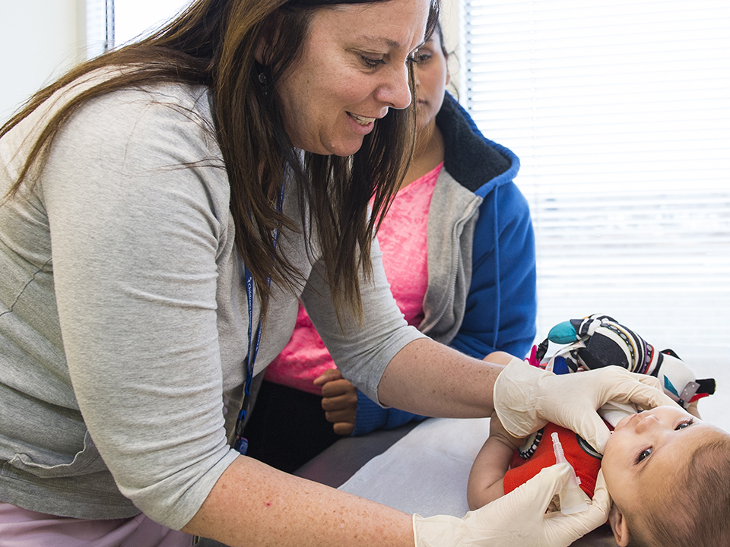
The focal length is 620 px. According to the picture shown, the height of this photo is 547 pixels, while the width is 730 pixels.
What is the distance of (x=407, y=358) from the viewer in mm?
1186

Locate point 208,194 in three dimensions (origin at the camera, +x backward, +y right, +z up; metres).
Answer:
(-0.77, -0.19, 0.10)

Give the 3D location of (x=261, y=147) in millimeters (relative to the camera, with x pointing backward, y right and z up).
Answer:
(-859, -143, 174)

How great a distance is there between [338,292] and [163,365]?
458mm

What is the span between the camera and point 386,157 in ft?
3.56

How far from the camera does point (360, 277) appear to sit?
3.81 feet

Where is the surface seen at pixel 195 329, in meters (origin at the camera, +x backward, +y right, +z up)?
(-0.73, -0.20, -0.06)

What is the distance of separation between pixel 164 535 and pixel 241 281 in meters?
0.48

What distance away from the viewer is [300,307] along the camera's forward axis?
5.74 feet

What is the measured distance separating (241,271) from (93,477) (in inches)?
14.5

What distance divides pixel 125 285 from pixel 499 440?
2.70ft

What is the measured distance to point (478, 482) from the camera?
1.10 meters

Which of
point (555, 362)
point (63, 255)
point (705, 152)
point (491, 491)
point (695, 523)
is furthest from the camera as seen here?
point (705, 152)

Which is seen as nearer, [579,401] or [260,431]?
[579,401]

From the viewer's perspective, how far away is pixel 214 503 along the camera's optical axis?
75 centimetres

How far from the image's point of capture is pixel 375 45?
32.7 inches

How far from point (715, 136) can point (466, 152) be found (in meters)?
1.37

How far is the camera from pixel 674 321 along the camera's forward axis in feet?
8.63

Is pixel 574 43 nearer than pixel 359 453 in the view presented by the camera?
No

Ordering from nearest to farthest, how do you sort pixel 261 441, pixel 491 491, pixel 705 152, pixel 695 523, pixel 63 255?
pixel 63 255 < pixel 695 523 < pixel 491 491 < pixel 261 441 < pixel 705 152

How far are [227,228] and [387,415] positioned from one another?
0.88m

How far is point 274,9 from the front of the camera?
2.55 feet

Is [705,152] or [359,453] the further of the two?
[705,152]
